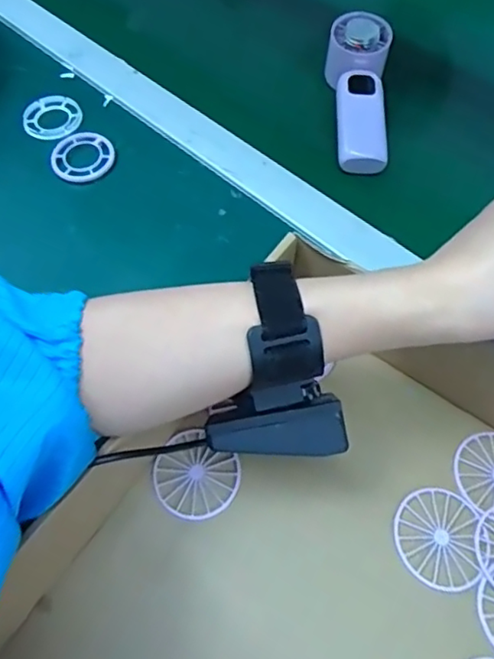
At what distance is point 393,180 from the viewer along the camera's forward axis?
50.76 inches

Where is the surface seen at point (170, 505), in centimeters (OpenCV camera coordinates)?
(-4.5, 9.8, 36.4)

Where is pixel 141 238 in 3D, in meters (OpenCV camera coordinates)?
(-0.086, -0.075, 0.473)

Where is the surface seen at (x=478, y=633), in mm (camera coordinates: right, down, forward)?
(117, 150, 338)

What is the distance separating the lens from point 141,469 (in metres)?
0.373

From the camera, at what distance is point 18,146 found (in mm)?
518

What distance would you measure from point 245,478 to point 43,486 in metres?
0.131

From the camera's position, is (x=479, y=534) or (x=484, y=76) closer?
(x=479, y=534)

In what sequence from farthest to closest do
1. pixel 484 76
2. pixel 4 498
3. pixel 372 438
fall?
1. pixel 484 76
2. pixel 372 438
3. pixel 4 498

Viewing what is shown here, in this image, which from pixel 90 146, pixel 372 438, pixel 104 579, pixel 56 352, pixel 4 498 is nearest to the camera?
pixel 4 498

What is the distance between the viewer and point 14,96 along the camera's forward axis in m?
0.543

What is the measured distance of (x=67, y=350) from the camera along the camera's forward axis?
0.895 feet

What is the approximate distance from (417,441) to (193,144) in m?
0.294

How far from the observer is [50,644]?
334 millimetres

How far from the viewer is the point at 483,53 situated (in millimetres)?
1102

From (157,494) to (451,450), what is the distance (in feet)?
0.581

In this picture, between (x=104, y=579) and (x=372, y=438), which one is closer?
(x=104, y=579)

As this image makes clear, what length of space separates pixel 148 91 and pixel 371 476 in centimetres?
39.6

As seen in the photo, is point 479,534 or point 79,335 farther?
point 479,534

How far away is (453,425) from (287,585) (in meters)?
0.139

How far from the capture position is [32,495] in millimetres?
275

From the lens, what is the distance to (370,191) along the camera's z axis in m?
1.300

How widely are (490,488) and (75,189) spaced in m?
0.380
